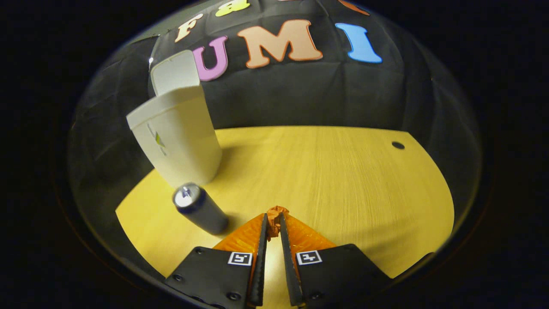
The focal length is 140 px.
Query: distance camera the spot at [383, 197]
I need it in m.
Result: 0.218 meters
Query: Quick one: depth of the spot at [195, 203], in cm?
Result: 16.4 centimeters
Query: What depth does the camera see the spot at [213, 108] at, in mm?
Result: 698 millimeters
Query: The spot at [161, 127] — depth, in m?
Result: 0.215 meters
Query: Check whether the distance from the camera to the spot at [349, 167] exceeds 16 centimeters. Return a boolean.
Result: true
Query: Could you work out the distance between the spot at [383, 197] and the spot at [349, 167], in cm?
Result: 12.4 centimeters
